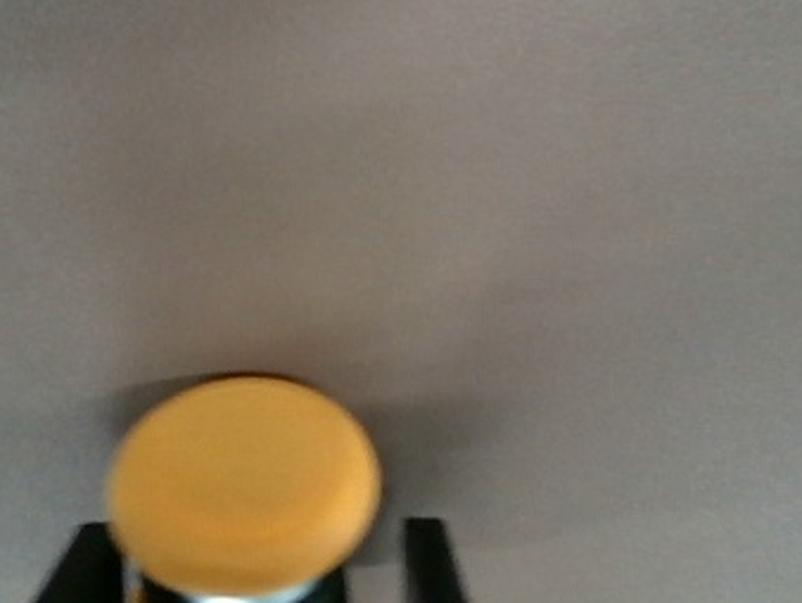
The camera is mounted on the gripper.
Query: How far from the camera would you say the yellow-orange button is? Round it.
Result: 13 cm
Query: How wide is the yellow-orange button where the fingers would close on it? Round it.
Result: 4 cm
